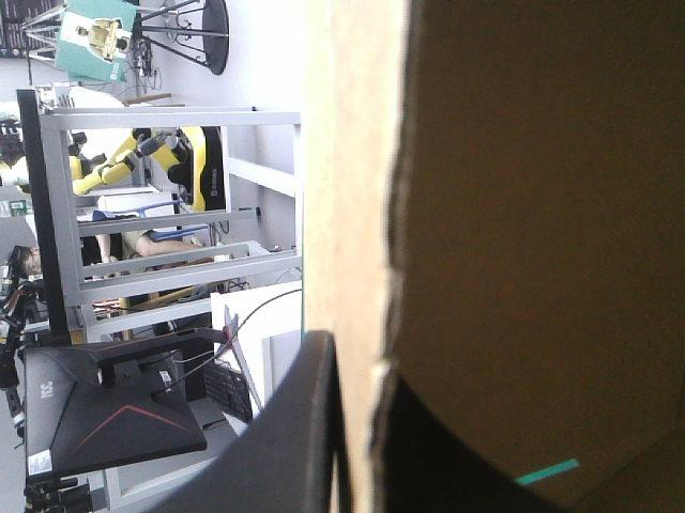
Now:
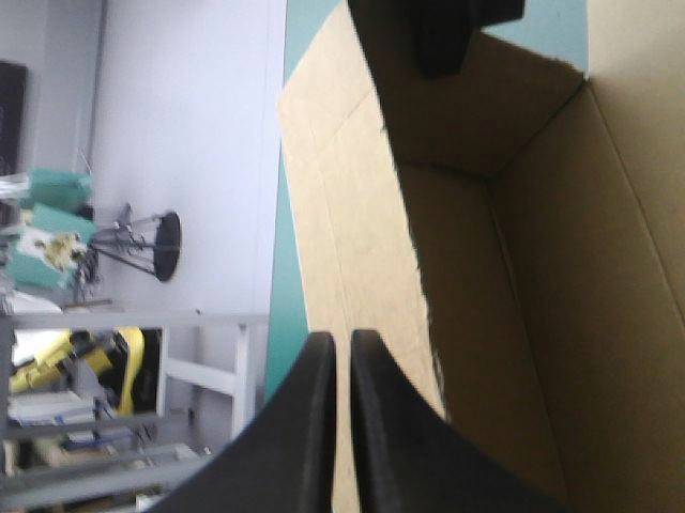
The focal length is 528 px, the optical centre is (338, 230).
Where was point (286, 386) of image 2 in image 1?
on the gripper
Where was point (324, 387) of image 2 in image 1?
on the gripper
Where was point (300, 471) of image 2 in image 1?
on the gripper
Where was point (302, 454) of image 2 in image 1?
on the gripper
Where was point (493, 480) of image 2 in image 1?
on the gripper
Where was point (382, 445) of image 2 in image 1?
on the gripper
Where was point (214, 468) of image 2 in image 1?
on the gripper
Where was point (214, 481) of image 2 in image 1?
on the gripper
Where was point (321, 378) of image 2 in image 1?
on the gripper
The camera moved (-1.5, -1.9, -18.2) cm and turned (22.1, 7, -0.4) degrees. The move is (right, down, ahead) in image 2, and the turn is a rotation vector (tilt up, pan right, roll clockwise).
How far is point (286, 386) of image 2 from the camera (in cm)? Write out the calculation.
In image 1: it moves with the camera, so can't triangulate
Estimated depth ≈ 9.1 cm
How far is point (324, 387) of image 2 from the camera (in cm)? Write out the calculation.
In image 1: it moves with the camera, so can't triangulate
Estimated depth ≈ 9.1 cm
